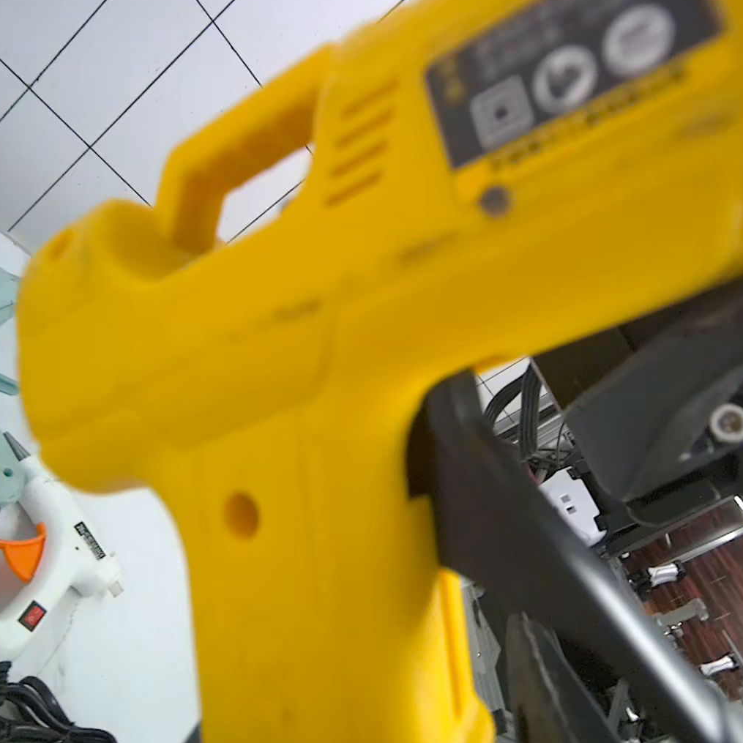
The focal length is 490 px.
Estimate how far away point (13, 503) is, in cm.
32.3
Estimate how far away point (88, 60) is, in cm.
42.5
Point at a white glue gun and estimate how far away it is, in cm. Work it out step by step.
Position in the image: (64, 560)
Edge pixels: (3, 553), (118, 576)
Apparent size = sqrt((118 - 3)^2 + (576 - 553)^2) = 117 px
Real size ≈ 7.5 cm
Depth = focal length * real size / apparent size = 490 * 7.5 / 117 = 31.4 cm
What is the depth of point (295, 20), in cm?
42.8
